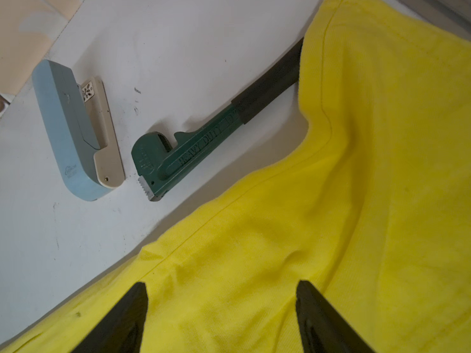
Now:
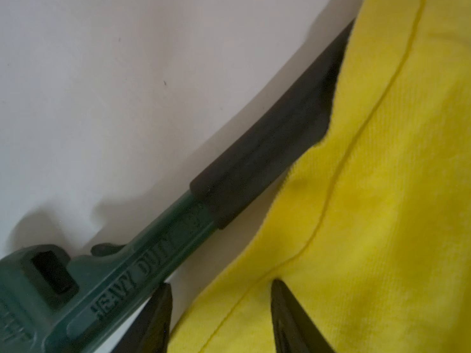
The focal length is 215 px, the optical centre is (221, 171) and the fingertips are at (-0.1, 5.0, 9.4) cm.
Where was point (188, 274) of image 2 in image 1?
[225, 153]
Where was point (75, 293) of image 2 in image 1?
[173, 150]
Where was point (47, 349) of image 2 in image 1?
[158, 173]
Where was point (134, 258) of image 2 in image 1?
[201, 134]
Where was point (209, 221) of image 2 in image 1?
[238, 118]
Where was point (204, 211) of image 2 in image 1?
[235, 112]
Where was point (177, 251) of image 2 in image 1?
[221, 131]
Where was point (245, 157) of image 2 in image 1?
[256, 87]
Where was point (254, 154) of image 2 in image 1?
[260, 85]
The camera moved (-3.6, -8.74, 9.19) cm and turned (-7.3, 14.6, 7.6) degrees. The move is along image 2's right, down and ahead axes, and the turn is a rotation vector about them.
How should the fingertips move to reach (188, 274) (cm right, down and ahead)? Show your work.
In image 1: (225, 153)
Lens distortion: small
Without the rotation = (225, 153) rotated by (7.3, -14.6, -7.6) degrees = (164, 127)
Parallax in y = 127 - 274 = -147 px
Pixels from centre = 127 - 171 = -44 px
Depth = (focal length * move down - pixels from centre * move ahead) / parallax = (215 * (-8.74) - (-44) * 9.19) / (-147) = (-1879.1 - (-404.36)) / (-147) = -1474.74 / (-147) = 10.0 cm
Right of the camera ~ -1.5 cm
Down from the camera ~ 4.5 cm
From the fingertips = (right, down, depth) - fingertips = (-1.5, 4.5, 10.0) - (-0.1, 5.0, 9.4) = (-1.4, -0.5, 0.6) cm
Would the fingertips close on that exact spot? maybe
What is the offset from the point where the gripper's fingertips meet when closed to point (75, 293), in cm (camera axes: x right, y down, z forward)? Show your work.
In image 1: (173, 150)
Lens distortion: small
Without the rotation = (173, 150) rotated by (7.3, -14.6, -7.6) degrees = (104, 130)
Parallax in y = 130 - 293 = -163 px
Pixels from centre = 130 - 171 = -41 px
Depth = (focal length * move down - pixels from centre * move ahead) / parallax = (215 * (-8.74) - (-41) * 9.19) / (-163) = (-1879.1 - (-376.79)) / (-163) = -1502.31 / (-163) = 9.2 cm
Right of the camera ~ -6.3 cm
Down from the camera ~ 4.9 cm
From the fingertips = (right, down, depth) - fingertips = (-6.3, 4.9, 9.2) - (-0.1, 5.0, 9.4) = (-6.2, -0.1, -0.2) cm
Would the fingertips close on that exact spot? no
